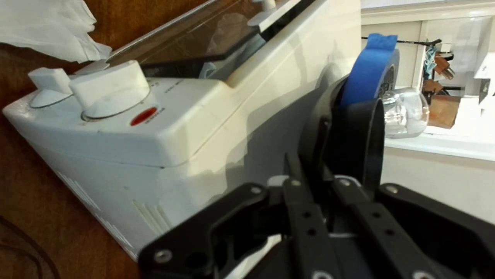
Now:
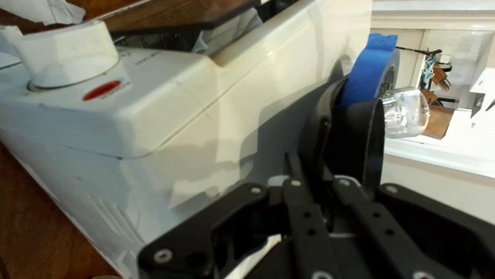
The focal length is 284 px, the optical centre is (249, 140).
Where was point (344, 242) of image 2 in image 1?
on the gripper
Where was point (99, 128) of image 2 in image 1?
[146, 145]
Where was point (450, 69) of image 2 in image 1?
[452, 57]
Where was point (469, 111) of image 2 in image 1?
[476, 97]
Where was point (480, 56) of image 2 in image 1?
[482, 42]
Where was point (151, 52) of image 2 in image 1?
[175, 81]
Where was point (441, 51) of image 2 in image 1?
[440, 40]
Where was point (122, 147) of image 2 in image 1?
[164, 159]
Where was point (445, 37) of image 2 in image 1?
[443, 26]
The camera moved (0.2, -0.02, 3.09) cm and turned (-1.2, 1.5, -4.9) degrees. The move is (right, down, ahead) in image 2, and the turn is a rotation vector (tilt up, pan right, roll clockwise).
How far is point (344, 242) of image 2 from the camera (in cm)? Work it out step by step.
Same point in image 1: it moves with the camera, so can't triangulate
Estimated depth ~ 9.3 cm
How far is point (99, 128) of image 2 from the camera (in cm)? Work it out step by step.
Same point in image 1: (146, 145)
Lens distortion: small
Without the rotation = (146, 145) rotated by (1.2, -1.5, 4.9) degrees = (138, 130)
Shift in x = 138 - 99 = 39 px
Pixels from centre = 138 - 249 = -111 px
Depth = (focal length * move right - pixels from centre * move ahead) / shift = (284 * 0.2 - (-111) * 3.09) / 39 = (56.8 - (-342.99)) / 39 = 399.79 / 39 = 10.3 cm
